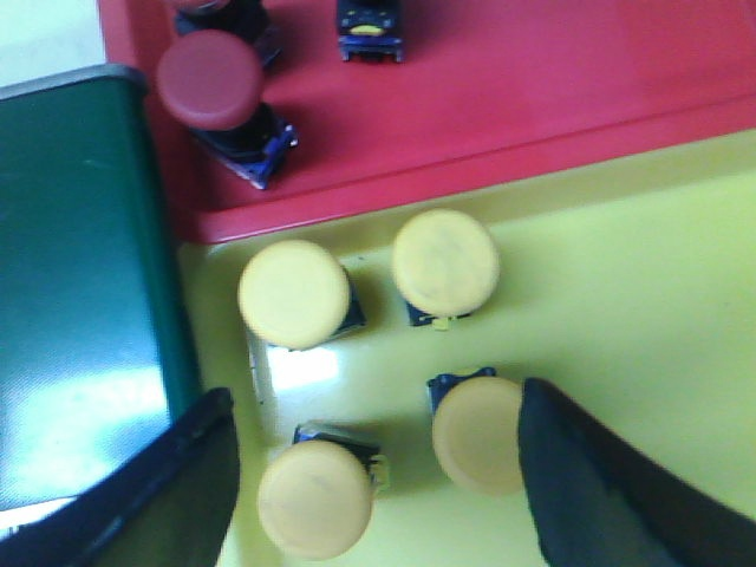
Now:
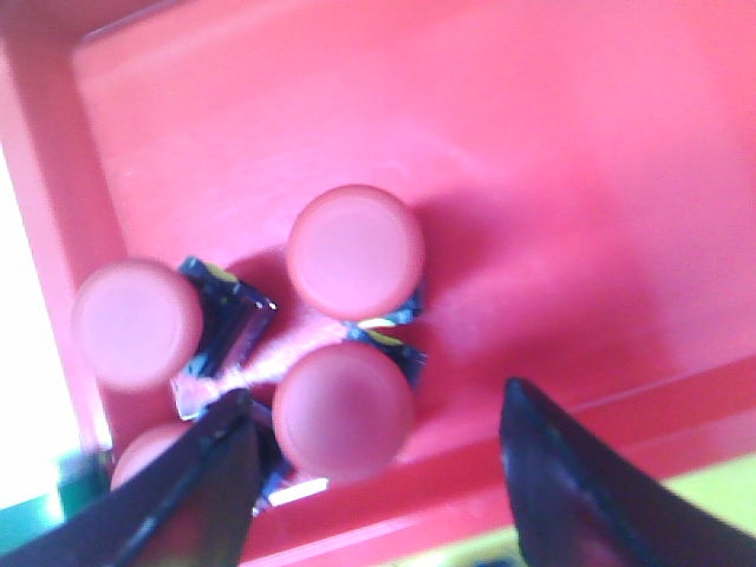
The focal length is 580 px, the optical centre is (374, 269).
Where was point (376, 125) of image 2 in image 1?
out of view
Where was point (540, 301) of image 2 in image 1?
[493, 69]
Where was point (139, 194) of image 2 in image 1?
out of view
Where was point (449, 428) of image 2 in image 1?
[412, 154]
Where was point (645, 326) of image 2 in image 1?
[568, 93]
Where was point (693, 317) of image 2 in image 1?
[603, 90]
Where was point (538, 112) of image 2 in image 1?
out of view
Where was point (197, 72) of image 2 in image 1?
out of view
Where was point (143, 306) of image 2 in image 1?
out of view
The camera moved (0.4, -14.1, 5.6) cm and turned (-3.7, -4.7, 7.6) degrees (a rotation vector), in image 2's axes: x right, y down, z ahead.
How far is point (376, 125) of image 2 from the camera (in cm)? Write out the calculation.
Match in image 1: out of view, so can't triangulate
Estimated depth ~ 24.0 cm
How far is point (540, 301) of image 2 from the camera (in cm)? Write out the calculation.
Match in image 1: (493, 69)
Lens distortion: small
Without the rotation = (493, 69) rotated by (3.7, 4.7, -7.6) degrees = (516, 4)
Parallax in y = 4 - 301 = -297 px
Pixels from centre = 4 - 269 = -265 px
Depth = (focal length * move down - pixels from centre * move ahead) / parallax = (580 * (-14.1) - (-265) * 5.6) / (-297) = (-8178 - (-1484)) / (-297) = -6694 / (-297) = 22.5 cm
